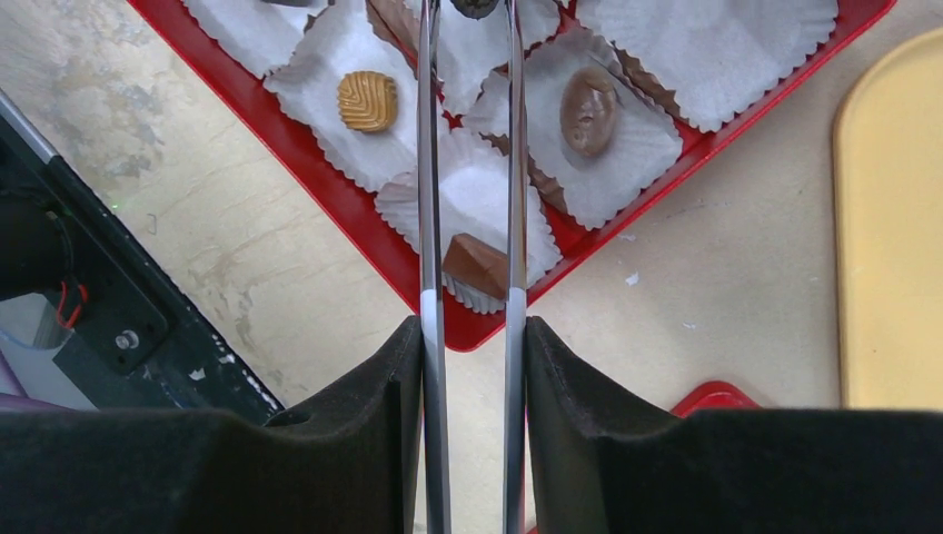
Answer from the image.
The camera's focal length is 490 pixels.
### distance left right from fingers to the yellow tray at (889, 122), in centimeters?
My estimate is 17.2 centimeters to the right.

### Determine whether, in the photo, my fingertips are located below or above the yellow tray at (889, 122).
In the photo, the fingertips are below the yellow tray at (889, 122).

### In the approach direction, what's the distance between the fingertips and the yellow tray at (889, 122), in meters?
0.092 meters more.

